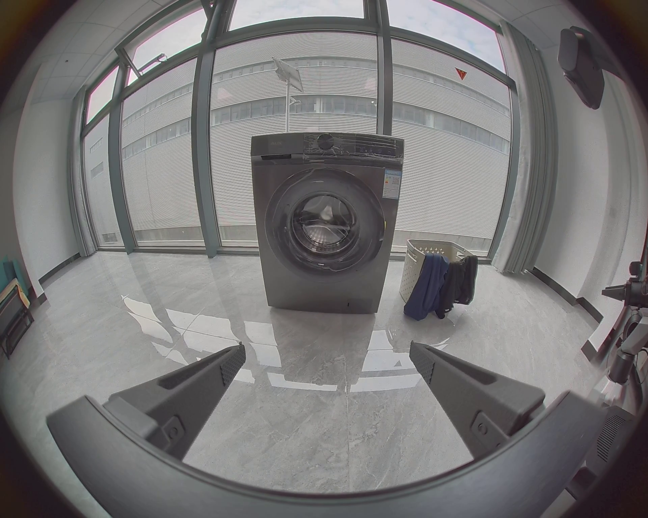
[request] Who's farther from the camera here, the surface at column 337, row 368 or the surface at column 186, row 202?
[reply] The surface at column 186, row 202
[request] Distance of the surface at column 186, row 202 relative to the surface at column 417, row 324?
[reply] 2.13 m
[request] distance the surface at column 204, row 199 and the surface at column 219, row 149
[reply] 0.46 m
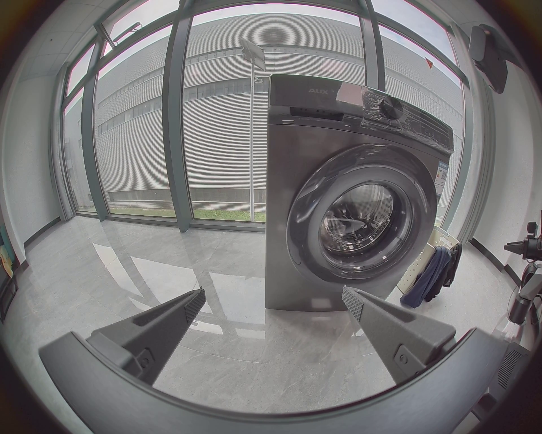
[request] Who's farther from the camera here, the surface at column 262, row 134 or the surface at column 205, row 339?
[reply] The surface at column 262, row 134
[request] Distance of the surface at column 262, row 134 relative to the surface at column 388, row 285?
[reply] 1.16 m
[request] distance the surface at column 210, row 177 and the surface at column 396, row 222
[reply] 1.22 m
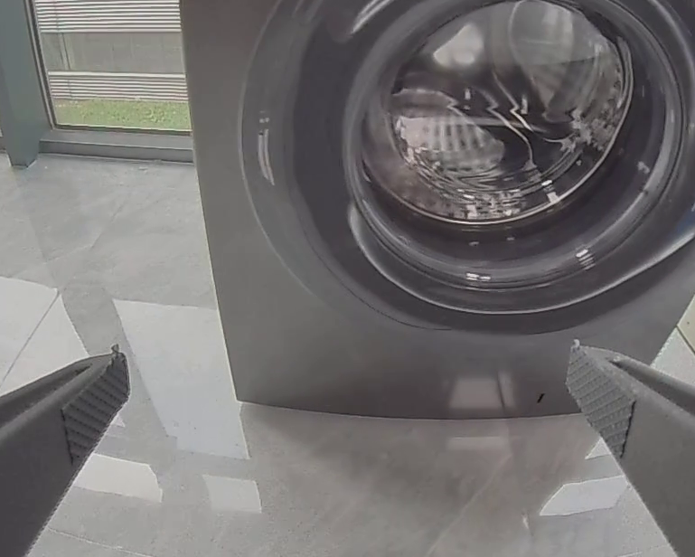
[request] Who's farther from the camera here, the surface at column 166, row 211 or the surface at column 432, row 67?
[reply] The surface at column 166, row 211
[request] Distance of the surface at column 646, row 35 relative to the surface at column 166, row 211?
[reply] 1.01 m
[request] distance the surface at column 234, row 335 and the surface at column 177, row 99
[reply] 0.85 m
